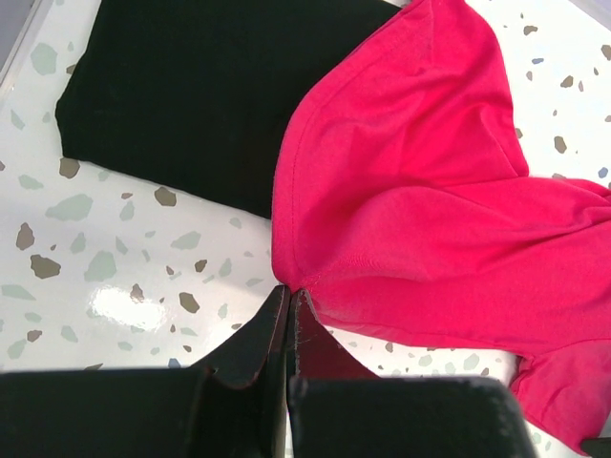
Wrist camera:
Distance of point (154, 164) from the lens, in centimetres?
29.5 cm
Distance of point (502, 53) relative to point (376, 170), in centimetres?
20.0 cm
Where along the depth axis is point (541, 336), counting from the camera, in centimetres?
39.2 cm
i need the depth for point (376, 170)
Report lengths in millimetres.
344 mm
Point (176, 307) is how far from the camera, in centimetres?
31.6 cm
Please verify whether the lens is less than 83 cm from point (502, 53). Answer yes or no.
Yes
